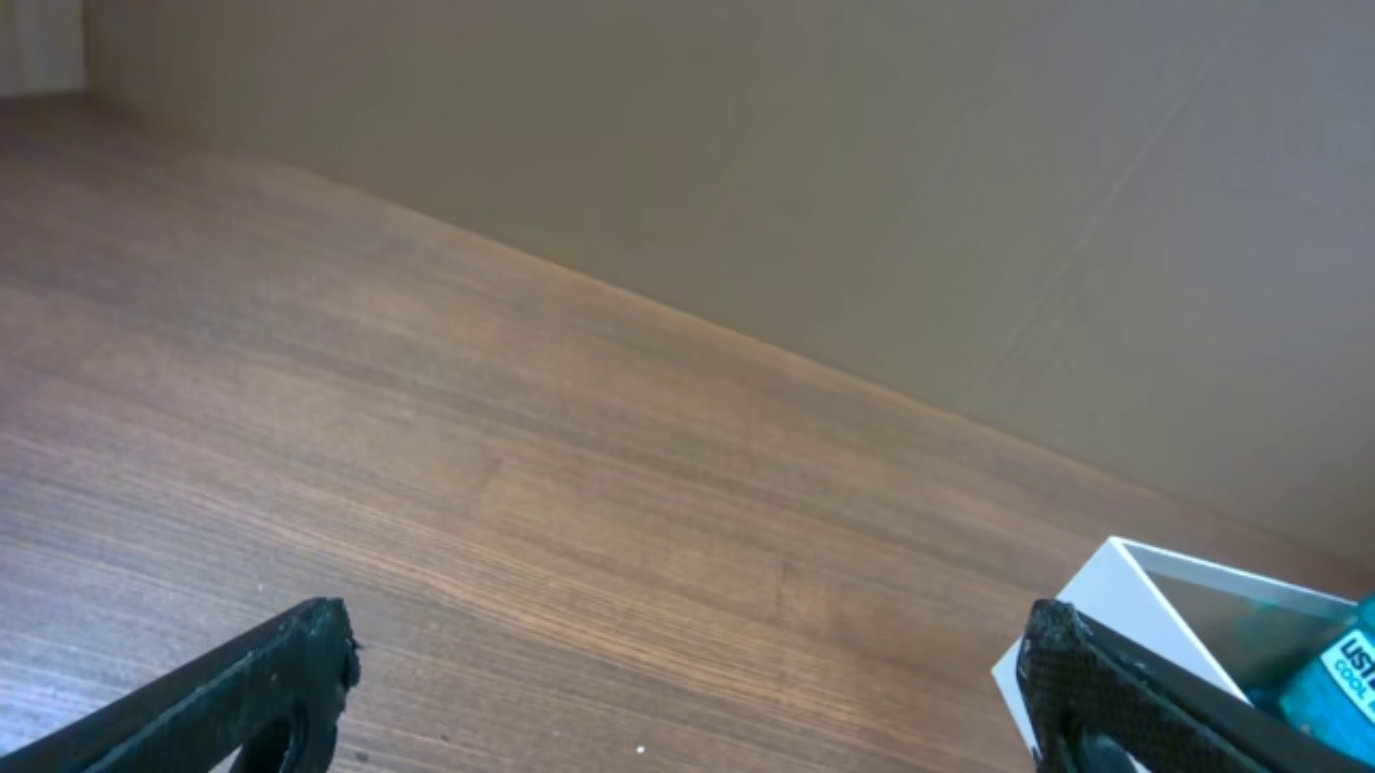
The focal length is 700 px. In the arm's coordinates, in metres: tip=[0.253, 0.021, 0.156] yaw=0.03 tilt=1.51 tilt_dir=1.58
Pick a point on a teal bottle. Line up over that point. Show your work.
Teal bottle: at (1328, 690)
Where the gripper would land: below the image
Offset right in the image ≈ 0.379 m
Offset up in the image ≈ 0.159 m
Image right, in the arm's axes = (cos(yaw), sin(yaw)) = (cos(0.03), sin(0.03)) = (1.000, 0.030)
Image up, in the arm's axes = (-sin(yaw), cos(yaw)) = (-0.030, 1.000)
Move = offset right * image right + offset up * image up = 0.379 * (1.000, 0.030) + 0.159 * (-0.030, 1.000) = (0.374, 0.170) m
Goal = tip + move = (0.253, 0.021) + (0.374, 0.170) = (0.627, 0.191) m
Distance to move = sqrt(0.374^2 + 0.170^2) = 0.411 m
Lined up before moving (within 0.02 m)? 0.411 >= 0.02, so no
